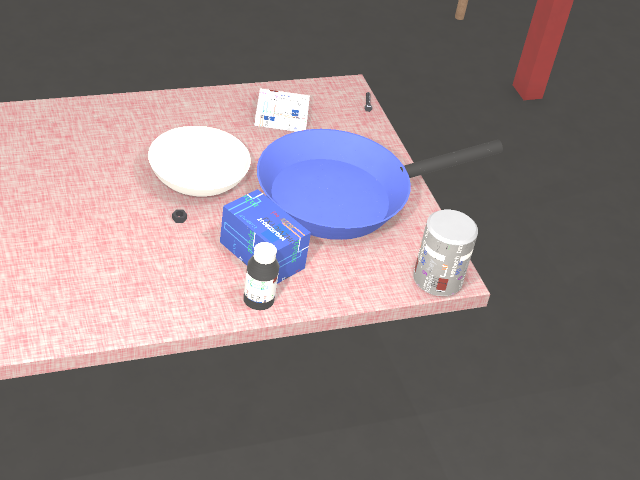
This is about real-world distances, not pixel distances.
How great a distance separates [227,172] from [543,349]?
99.5 cm

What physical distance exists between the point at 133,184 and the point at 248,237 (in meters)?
0.243

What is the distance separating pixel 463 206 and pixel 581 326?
0.442 metres

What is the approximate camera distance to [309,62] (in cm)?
319.4

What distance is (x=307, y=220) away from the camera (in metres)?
1.686

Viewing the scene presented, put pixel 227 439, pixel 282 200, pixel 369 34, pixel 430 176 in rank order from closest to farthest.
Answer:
pixel 282 200 < pixel 227 439 < pixel 430 176 < pixel 369 34

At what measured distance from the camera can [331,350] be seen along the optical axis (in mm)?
2406

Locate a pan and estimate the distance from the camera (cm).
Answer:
(345, 179), 183.4 cm

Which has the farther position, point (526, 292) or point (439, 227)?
point (526, 292)

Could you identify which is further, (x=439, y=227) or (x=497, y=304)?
(x=497, y=304)

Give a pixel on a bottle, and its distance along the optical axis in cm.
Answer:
(261, 277), 155.8 cm

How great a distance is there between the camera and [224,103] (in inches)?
76.70

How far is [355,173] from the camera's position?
6.064 ft

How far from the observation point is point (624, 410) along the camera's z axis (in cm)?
239.1

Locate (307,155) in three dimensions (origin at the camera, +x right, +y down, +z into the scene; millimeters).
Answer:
(-20, -137, 1856)

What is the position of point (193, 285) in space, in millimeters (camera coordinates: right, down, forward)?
(-179, 64, 1620)

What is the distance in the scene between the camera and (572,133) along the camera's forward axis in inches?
122.37

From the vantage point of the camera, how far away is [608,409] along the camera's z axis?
2387 millimetres

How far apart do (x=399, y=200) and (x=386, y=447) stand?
656 millimetres
